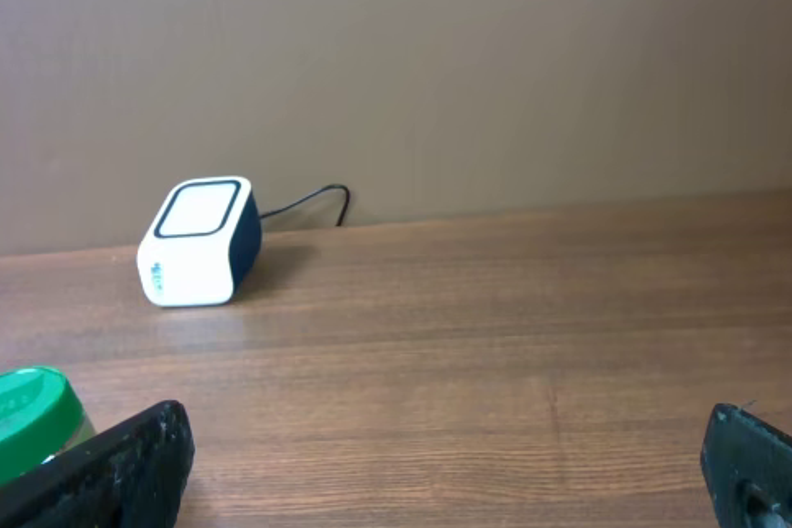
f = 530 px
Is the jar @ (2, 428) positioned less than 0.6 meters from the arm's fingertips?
yep
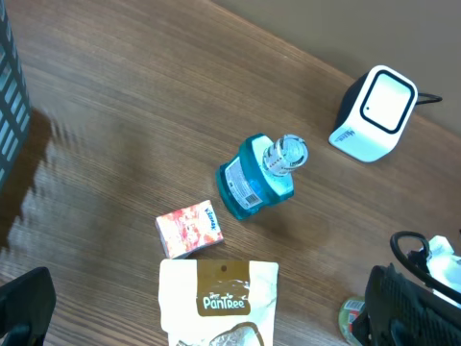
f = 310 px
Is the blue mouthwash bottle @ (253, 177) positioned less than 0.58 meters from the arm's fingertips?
yep
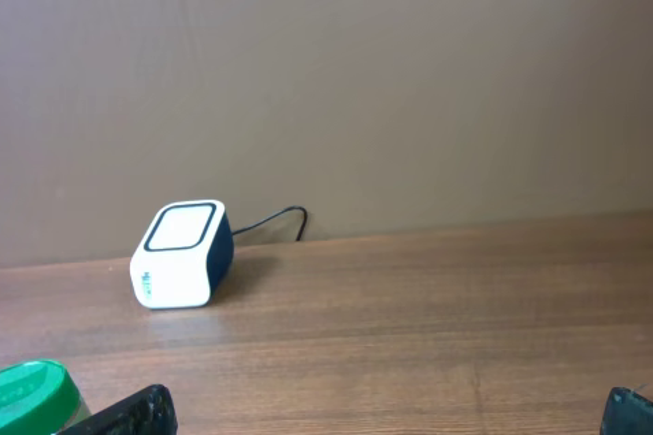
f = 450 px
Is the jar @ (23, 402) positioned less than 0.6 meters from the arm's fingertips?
yep
